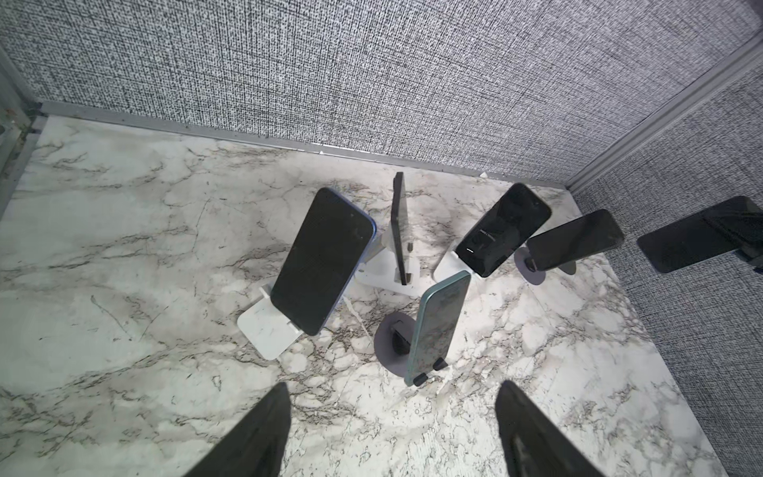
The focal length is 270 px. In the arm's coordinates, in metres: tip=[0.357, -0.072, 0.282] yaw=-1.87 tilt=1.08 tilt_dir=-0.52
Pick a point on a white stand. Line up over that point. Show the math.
White stand: at (268, 330)
Where the gripper would land: (299, 419)
Gap right in the picture ~ -0.052 m
Gap up in the picture ~ 0.088 m
Picture right, in the arm's axes = (cos(yaw), sin(yaw)) = (cos(-1.87), sin(-1.87)) = (-0.295, -0.956)
Picture up, in the arm's axes = (-sin(yaw), cos(yaw)) = (0.956, -0.295)
Move = gap right * picture right + gap up * picture up = -0.052 * (-0.295, -0.956) + 0.088 * (0.956, -0.295) = (0.099, 0.024) m
New position = tip + move = (0.357, -0.072) + (0.099, 0.024) = (0.456, -0.048) m
Length of the move = sqrt(0.099**2 + 0.024**2) = 0.102 m
Lined up already (within 0.02 m)? 0.102 >= 0.02, so no
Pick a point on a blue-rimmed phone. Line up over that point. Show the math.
Blue-rimmed phone: at (326, 255)
Where the gripper would land: (299, 419)
Gap right in the picture ~ -0.010 m (measured parallel to the ground, though from here the point appears right of the landing spot)
Gap up in the picture ~ 0.131 m
Picture right, in the arm's axes = (cos(yaw), sin(yaw)) = (cos(-1.87), sin(-1.87)) = (-0.295, -0.956)
Picture up, in the arm's axes = (-sin(yaw), cos(yaw)) = (0.956, -0.295)
Move = gap right * picture right + gap up * picture up = -0.010 * (-0.295, -0.956) + 0.131 * (0.956, -0.295) = (0.128, -0.029) m
New position = tip + move = (0.357, -0.072) + (0.128, -0.029) = (0.485, -0.101) m
Length of the move = sqrt(0.128**2 + (-0.029)**2) = 0.131 m
Lined up already (within 0.02 m)? 0.131 >= 0.02, so no
